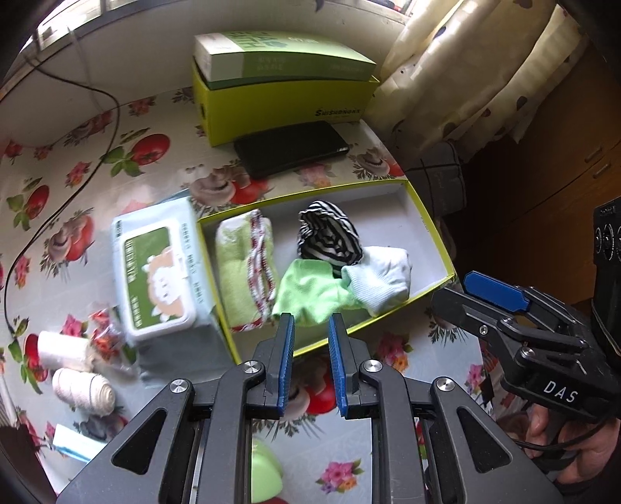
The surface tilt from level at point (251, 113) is 89 deg.
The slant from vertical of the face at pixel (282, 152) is 89 deg.
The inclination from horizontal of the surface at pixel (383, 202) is 3 deg.
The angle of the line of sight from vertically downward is 26 deg.
